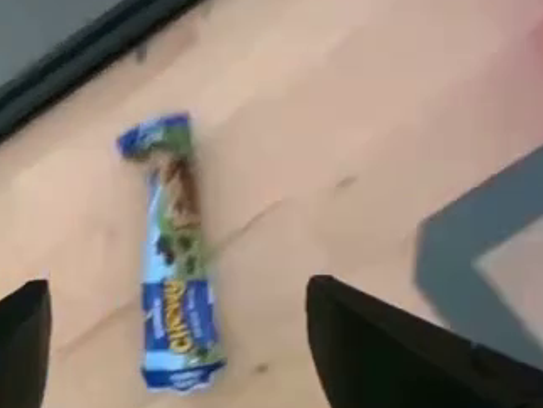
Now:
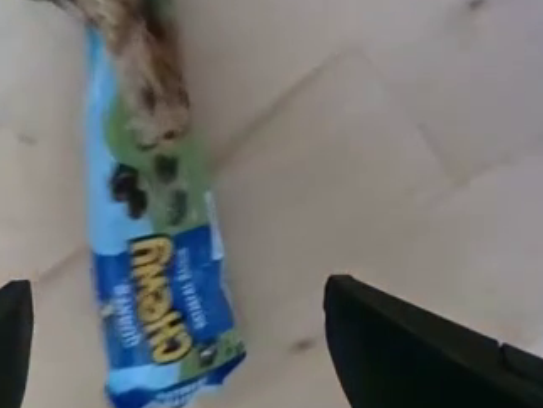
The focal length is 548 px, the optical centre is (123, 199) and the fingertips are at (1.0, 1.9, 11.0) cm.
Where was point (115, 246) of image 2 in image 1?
[156, 278]
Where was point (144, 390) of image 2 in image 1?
[163, 370]
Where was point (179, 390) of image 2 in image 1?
[184, 374]
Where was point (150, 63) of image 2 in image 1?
[182, 189]
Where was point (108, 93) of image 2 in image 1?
[161, 201]
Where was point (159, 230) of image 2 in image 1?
[179, 276]
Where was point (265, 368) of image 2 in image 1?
[236, 381]
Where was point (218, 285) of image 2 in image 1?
[210, 319]
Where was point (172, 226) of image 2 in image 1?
[187, 274]
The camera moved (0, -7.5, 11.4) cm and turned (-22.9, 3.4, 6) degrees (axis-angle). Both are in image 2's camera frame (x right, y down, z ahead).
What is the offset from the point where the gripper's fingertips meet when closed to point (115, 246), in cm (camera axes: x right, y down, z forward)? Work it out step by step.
Match in image 1: (156, 278)
Lens distortion: small
Corrected for the turn = (156, 278) rotated by (22.9, -3.4, -6) degrees = (120, 53)
Disparity in y = 53 − 246 = -193 px
Pixels from centre = 53 − 199 = -146 px
Depth = (focal length × move down − pixels from centre × move ahead) ÷ disparity = (548 × (-7.5) − (-146) × 11.4) ÷ (-193) = (-4110 − (-1664.4)) ÷ (-193) = -2445.6 ÷ (-193) = 12.7 cm
Right of the camera = (x − centre x) × depth ÷ focal length = (115 − 123) × 12.7 ÷ 548 = -0.2 cm
Down from the camera = (y − centre y) × depth ÷ focal length = (246 − 199) × 12.7 ÷ 548 = 1.1 cm
Offset = (right, down, depth) − fingertips = (-0.2, 1.1, 12.7) − (1.0, 1.9, 11.0) = (-1.2, -0.8, 1.7) cm
Would closing now pinch that exact spot? no
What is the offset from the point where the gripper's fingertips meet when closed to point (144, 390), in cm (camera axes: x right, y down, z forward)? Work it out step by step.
Match in image 1: (163, 370)
Lens distortion: small
Corrected for the turn = (163, 370) rotated by (22.9, -3.4, -6) degrees = (135, 143)
Disparity in y = 143 − 390 = -247 px
Pixels from centre = 143 − 199 = -56 px
Depth = (focal length × move down − pixels from centre × move ahead) ÷ disparity = (548 × (-7.5) − (-56) × 11.4) ÷ (-247) = (-4110 − (-638.4)) ÷ (-247) = -3471.6 ÷ (-247) = 14.1 cm
Right of the camera = (x − centre x) × depth ÷ focal length = (144 − 123) × 14.1 ÷ 548 = 0.5 cm
Down from the camera = (y − centre y) × depth ÷ focal length = (390 − 199) × 14.1 ÷ 548 = 4.9 cm
Offset = (right, down, depth) − fingertips = (0.5, 4.9, 14.1) − (1.0, 1.9, 11.0) = (-0.5, 3.0, 3.1) cm
Would closing now pinch that exact spot? no
